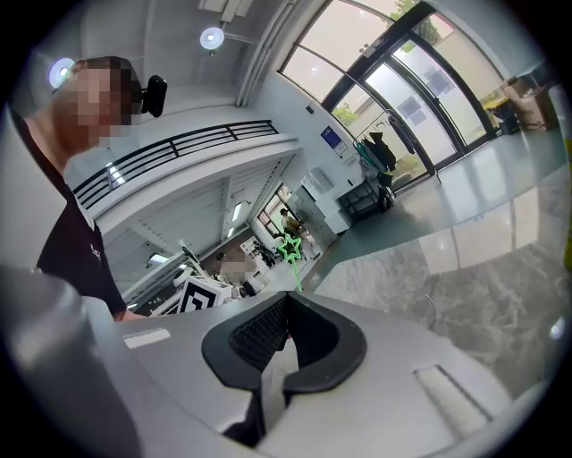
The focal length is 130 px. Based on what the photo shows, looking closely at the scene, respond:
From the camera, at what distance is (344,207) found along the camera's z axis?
117.76 inches

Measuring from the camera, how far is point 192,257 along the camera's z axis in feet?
4.825

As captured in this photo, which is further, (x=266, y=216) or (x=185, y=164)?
(x=266, y=216)

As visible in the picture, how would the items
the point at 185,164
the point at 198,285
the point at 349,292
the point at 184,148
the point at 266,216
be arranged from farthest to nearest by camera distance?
the point at 266,216
the point at 184,148
the point at 185,164
the point at 349,292
the point at 198,285

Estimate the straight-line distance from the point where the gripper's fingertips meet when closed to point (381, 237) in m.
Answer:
2.161

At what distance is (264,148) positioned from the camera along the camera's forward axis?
2.544 metres

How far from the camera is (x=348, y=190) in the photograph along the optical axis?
2837 mm

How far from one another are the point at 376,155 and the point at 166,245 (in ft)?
16.638

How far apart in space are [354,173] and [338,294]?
2.956 m

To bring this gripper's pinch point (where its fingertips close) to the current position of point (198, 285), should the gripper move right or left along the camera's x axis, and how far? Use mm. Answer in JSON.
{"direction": "left", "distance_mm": 116}

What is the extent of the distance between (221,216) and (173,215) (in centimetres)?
181.9

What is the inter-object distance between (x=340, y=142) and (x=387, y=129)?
981mm

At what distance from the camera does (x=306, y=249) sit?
401.4 centimetres

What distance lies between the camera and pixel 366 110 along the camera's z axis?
201.7 cm

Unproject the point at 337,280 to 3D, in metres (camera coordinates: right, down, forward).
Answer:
(0.187, 0.206, 0.475)

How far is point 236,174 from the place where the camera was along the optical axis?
2919mm

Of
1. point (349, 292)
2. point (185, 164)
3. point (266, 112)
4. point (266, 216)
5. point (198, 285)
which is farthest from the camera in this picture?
point (266, 216)

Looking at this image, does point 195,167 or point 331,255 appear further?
point 331,255

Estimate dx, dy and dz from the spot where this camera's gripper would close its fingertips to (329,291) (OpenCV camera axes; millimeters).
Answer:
(157, 182, 344)

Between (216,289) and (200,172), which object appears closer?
(216,289)

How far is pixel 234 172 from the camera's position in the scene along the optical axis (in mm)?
2239

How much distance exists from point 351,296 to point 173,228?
3.719m

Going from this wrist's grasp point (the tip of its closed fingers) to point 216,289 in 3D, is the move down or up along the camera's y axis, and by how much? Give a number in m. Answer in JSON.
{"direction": "down", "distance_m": 0.031}

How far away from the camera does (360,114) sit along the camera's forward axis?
2140mm

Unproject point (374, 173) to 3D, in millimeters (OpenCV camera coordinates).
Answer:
(1655, -1021, 2247)

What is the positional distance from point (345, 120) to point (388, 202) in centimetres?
201.2

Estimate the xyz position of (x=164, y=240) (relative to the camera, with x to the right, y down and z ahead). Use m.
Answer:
(-3.050, 0.346, 2.630)
